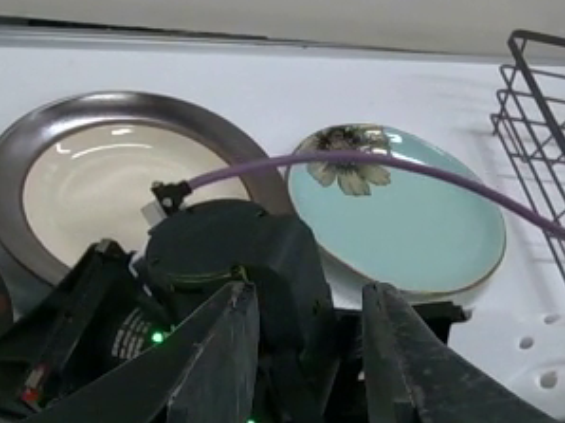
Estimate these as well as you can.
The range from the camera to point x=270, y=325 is 31.8 centimeters.
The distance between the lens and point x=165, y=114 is 62.5 centimeters.
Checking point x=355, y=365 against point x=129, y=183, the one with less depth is point x=355, y=365.
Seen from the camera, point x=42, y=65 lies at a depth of 66.7 centimeters.
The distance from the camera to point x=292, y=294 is 31.2 centimeters.
